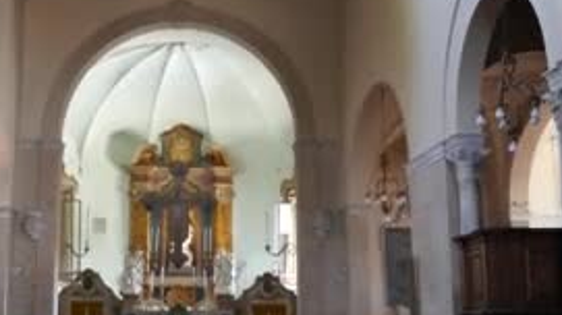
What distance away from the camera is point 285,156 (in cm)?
2819

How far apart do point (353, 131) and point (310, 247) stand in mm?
2231

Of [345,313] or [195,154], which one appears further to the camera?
[195,154]

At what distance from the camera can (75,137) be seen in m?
26.3

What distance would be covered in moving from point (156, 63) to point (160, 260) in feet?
18.2

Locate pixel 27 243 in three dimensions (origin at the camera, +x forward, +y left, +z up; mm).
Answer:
(16566, 4443, -1525)

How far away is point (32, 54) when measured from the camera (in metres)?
17.4

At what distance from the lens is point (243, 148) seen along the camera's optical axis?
28.7m

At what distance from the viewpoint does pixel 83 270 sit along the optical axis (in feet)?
82.8

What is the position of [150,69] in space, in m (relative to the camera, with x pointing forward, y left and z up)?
(26.36, 3.62, 2.44)

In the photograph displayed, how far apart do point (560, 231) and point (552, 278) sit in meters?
0.46

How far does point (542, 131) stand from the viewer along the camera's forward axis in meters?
17.4

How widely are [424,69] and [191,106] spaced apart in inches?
625

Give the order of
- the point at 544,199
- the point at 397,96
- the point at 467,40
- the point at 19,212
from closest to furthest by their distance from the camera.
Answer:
the point at 467,40 < the point at 397,96 < the point at 19,212 < the point at 544,199

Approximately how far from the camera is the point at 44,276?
54.4 feet

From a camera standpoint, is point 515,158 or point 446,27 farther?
point 515,158

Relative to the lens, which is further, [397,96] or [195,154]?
[195,154]

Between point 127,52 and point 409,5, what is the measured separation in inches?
507

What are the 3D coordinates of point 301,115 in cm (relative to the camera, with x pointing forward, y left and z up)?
(1772, -37, 78)

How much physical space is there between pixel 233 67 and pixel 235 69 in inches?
4.9

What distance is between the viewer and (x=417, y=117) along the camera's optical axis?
1301 cm

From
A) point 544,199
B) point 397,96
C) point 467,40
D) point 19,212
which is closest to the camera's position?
point 467,40

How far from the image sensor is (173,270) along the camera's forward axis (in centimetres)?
2655
